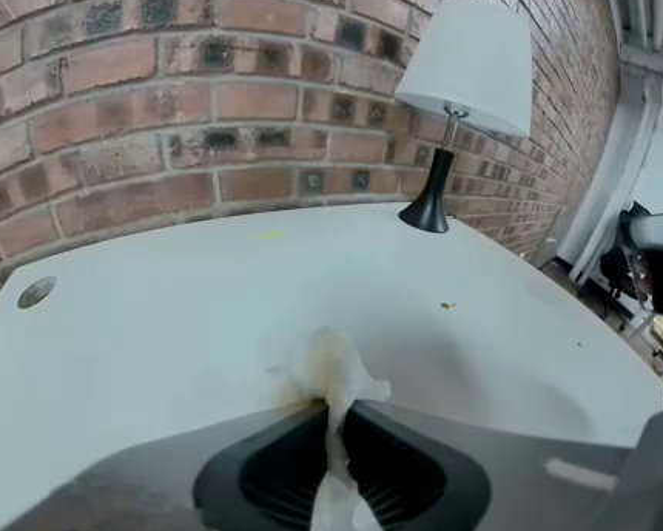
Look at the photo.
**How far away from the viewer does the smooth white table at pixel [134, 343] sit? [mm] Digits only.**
147

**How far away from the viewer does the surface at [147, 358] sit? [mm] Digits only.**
139

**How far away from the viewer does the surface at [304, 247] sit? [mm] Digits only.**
293

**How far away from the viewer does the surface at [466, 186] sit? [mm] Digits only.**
608

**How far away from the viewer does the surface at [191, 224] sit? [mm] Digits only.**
317

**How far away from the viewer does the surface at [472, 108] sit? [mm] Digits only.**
240

